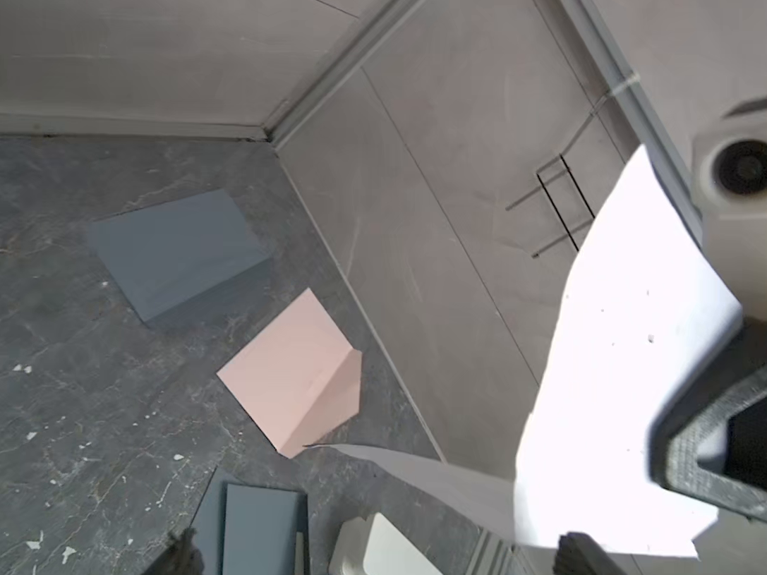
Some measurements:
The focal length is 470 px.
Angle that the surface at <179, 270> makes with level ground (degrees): 2
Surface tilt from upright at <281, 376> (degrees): 87
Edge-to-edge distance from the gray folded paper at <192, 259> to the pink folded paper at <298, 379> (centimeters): 3.9
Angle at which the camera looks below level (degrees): 30
